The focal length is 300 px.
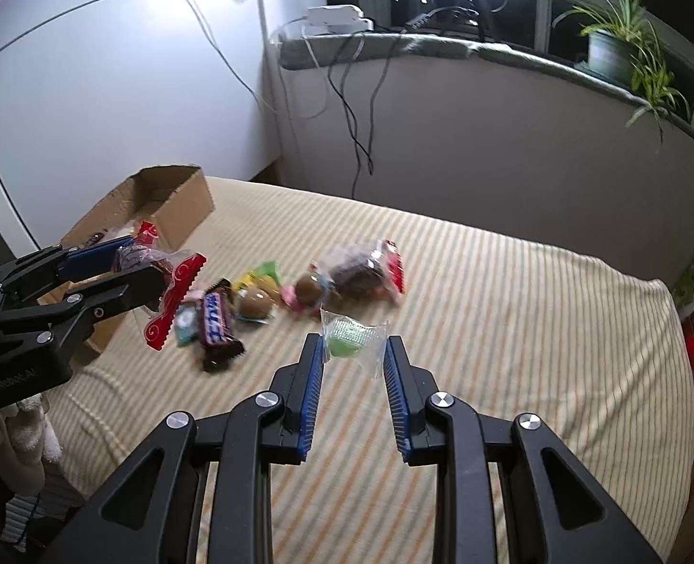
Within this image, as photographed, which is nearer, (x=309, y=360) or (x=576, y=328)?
(x=309, y=360)

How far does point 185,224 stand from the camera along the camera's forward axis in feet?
1.045

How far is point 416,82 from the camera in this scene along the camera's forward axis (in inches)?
18.08

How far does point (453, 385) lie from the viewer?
195 mm

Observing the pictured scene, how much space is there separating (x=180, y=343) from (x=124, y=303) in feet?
0.469

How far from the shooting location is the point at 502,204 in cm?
55.3

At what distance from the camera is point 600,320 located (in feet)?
0.676

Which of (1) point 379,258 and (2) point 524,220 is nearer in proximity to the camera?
(1) point 379,258

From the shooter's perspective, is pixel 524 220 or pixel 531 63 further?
pixel 524 220

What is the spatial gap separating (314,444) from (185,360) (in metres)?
0.130

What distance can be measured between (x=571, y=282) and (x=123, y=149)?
0.653m

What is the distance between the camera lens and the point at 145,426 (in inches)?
6.93

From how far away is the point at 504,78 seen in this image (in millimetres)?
377

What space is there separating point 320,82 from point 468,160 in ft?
1.187

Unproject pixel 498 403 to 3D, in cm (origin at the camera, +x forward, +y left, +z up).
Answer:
(18.0, -10.9, -8.9)

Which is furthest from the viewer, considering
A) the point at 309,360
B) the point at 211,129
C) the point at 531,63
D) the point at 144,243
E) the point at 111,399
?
the point at 211,129

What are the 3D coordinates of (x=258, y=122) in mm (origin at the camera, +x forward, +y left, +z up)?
(620, 217, 387)

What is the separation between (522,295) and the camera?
0.239 metres

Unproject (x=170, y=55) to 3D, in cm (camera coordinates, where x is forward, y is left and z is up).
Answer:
(33.4, 31.9, 39.9)

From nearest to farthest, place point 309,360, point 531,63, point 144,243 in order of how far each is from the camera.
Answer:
point 309,360, point 144,243, point 531,63

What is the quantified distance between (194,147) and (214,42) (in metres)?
0.231

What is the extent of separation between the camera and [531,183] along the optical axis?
49.1 cm

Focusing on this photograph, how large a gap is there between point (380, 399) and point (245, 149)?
63.9cm
